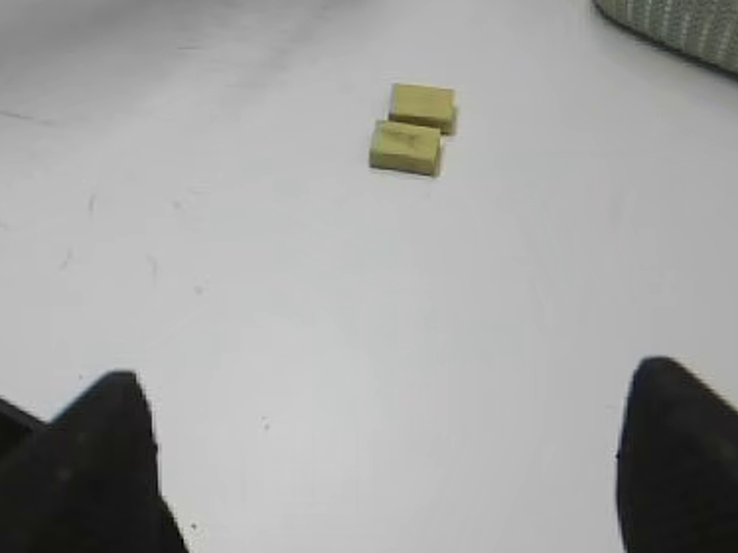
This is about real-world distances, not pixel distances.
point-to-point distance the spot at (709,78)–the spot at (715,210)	9 centimeters
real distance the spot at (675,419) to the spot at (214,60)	42 centimeters
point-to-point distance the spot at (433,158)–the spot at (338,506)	17 centimeters
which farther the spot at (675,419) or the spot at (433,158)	the spot at (433,158)
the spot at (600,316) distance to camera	40 centimeters
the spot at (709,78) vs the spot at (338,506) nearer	the spot at (338,506)
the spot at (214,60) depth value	49 centimeters
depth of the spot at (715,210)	44 centimeters
